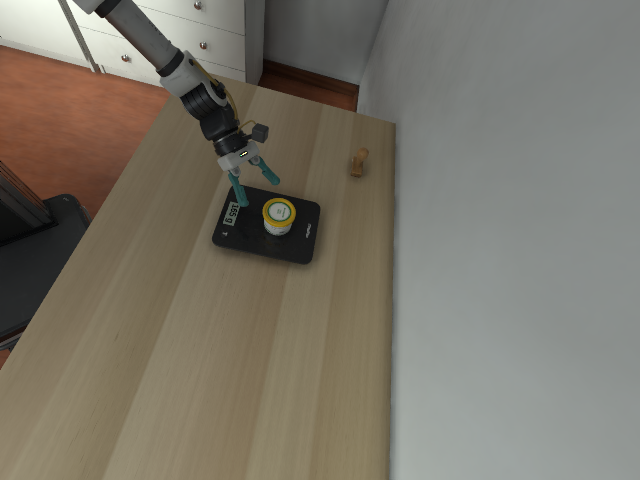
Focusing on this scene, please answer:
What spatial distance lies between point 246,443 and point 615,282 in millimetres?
536

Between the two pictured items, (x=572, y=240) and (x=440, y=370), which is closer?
(x=572, y=240)

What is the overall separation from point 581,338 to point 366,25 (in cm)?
204.5

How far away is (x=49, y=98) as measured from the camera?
164.6 centimetres

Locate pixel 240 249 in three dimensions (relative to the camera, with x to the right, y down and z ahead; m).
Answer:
(-0.169, 0.020, 0.639)

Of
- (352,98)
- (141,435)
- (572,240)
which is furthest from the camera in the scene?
(352,98)

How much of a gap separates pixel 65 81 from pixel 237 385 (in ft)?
6.950

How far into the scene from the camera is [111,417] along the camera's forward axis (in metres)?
0.480

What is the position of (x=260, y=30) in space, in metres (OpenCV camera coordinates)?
(-0.352, -1.241, 1.783)

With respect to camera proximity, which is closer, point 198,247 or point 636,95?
point 636,95

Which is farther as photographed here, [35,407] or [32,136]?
[32,136]

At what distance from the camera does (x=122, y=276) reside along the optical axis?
583mm

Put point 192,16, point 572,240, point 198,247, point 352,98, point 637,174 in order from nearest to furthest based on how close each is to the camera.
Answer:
1. point 637,174
2. point 572,240
3. point 198,247
4. point 192,16
5. point 352,98

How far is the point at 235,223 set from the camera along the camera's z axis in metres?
0.665

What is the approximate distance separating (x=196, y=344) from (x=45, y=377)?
229 mm

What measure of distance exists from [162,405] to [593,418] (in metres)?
0.561

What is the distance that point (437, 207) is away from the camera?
1.847 ft

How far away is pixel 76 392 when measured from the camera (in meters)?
0.486

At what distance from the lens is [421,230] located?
61.0 cm

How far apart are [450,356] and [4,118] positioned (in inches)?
88.49

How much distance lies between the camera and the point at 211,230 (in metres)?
0.665

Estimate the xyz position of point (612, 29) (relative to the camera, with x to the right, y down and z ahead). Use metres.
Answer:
(0.281, -0.202, 0.289)

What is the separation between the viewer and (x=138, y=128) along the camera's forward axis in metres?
1.670
